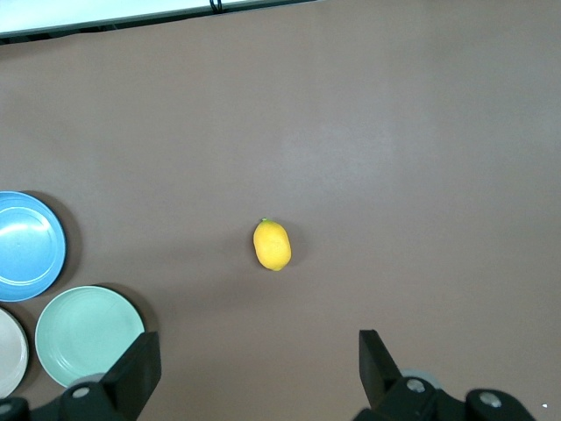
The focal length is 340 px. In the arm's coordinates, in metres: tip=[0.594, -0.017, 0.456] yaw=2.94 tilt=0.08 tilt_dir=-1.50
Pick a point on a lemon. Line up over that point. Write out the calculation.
Lemon: at (272, 243)
Going straight down, the gripper lands at: (279, 237)
Error right in the picture ≈ -0.012 m
Error up in the picture ≈ -0.010 m
Picture right, in the arm's axes = (cos(yaw), sin(yaw)) = (cos(2.94), sin(2.94)) = (-0.980, 0.200)
Picture up, in the arm's axes = (-sin(yaw), cos(yaw)) = (-0.200, -0.980)
Move = error right * picture right + error up * picture up = -0.012 * (-0.980, 0.200) + (-0.010) * (-0.200, -0.980) = (0.014, 0.007) m
Target = tip + move = (0.594, -0.017) + (0.014, 0.007) = (0.608, -0.010) m
Length of the move = sqrt(0.014^2 + 0.007^2) = 0.016 m
Lined up already (within 0.02 m)? 0.016 < 0.02, so yes
